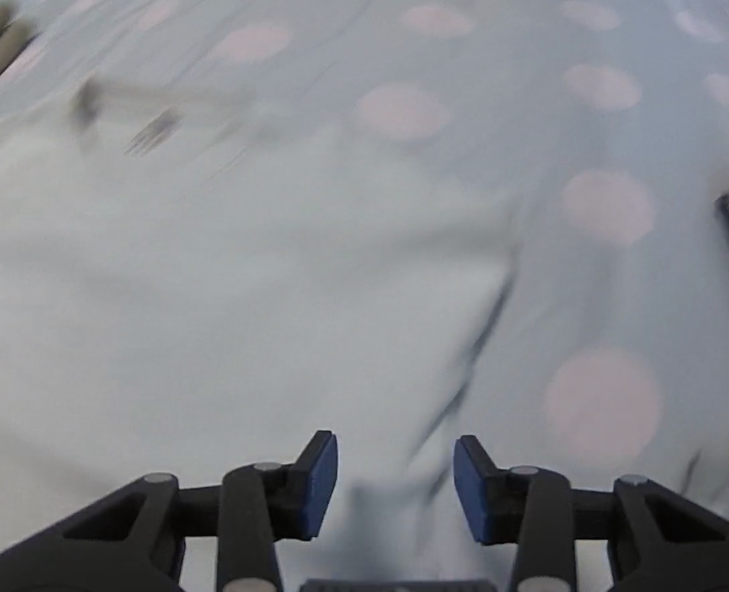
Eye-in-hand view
viewer distance to pixel (357, 485)	25.0 centimetres
farther one between pixel (607, 304) and pixel (557, 75)	pixel (557, 75)
pixel (298, 558) depth estimate	23.1 centimetres
depth at pixel (217, 298)	30.7 centimetres
range pixel (357, 485) to pixel (298, 558)	5.1 centimetres
pixel (430, 443) z-depth	25.9 centimetres
